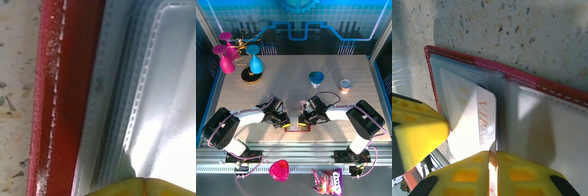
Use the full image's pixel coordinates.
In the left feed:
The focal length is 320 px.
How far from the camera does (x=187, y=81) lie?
80 mm

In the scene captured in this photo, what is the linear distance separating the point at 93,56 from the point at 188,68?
0.026 metres

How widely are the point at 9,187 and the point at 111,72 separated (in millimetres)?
40

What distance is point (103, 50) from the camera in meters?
0.067

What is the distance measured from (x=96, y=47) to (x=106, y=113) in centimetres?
1.8

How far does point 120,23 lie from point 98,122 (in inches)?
0.97

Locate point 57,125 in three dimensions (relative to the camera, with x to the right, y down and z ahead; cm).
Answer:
(-0.9, 0.6, 7.3)

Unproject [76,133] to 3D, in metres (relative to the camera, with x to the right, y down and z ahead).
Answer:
(-0.005, 0.008, 0.076)

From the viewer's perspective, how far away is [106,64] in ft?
0.227

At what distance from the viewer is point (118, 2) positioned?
62 millimetres

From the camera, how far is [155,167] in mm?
94

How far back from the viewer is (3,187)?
0.084 metres

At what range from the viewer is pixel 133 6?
64 millimetres

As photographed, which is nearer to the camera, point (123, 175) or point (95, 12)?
point (95, 12)

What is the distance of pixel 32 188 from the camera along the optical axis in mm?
82

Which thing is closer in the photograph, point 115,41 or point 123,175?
point 115,41

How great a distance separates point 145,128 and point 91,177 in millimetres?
20

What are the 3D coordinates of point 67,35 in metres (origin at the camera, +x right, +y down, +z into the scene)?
(-0.006, -0.012, 0.062)

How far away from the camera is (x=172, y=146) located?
9.3 cm
